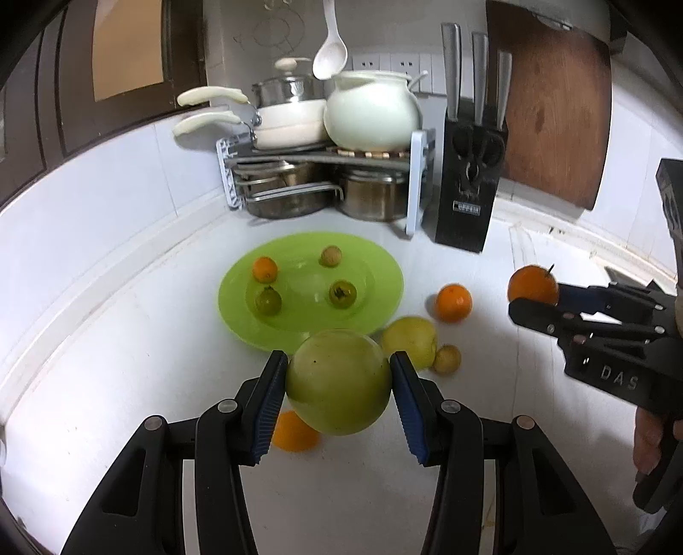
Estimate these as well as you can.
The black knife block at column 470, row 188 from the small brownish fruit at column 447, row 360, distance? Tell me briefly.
Approximately 255 millimetres.
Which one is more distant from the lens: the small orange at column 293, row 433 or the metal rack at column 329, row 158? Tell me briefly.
The metal rack.
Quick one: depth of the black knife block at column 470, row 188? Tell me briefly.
About 324 millimetres.
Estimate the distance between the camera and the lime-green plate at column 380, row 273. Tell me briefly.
The depth is 318 millimetres.
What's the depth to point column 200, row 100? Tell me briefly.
About 322 millimetres.
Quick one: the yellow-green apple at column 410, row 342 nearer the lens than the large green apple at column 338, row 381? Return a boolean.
false
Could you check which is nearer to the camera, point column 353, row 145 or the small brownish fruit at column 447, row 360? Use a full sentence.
The small brownish fruit at column 447, row 360 is nearer the lens.
